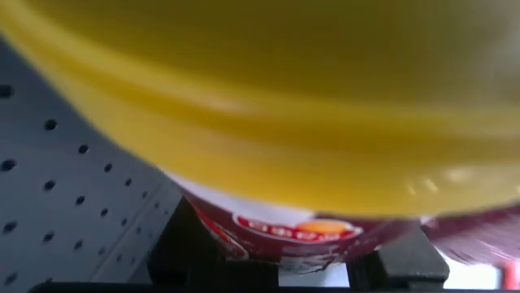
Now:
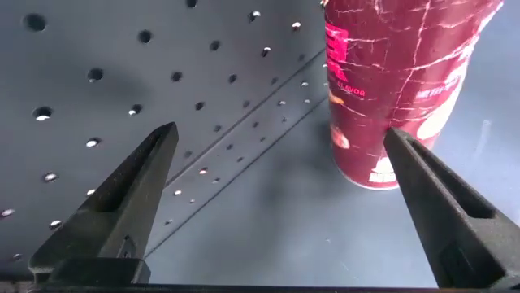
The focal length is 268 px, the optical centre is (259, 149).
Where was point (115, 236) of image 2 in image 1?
on the gripper
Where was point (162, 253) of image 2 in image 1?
out of view
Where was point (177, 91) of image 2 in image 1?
[83, 210]
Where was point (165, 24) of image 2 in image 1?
[65, 172]
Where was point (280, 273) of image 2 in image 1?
out of view
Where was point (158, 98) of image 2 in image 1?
[67, 222]
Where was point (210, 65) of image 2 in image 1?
[107, 182]
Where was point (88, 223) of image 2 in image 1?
on the gripper
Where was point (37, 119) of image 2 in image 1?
out of view
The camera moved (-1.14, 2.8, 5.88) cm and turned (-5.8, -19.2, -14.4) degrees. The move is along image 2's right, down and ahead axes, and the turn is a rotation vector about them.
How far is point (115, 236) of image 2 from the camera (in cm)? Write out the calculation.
In image 1: it moves with the camera, so can't triangulate
Depth ≈ 7.3 cm
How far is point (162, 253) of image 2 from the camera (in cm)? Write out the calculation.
In image 1: out of view, so can't triangulate
Depth ≈ 20.5 cm
